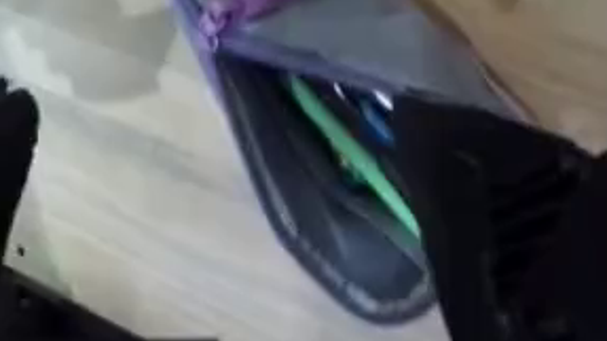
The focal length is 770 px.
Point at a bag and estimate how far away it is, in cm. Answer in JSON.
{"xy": [314, 41], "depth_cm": 32.7}
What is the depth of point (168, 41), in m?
0.46
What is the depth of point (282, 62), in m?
0.33
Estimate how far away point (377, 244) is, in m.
0.37
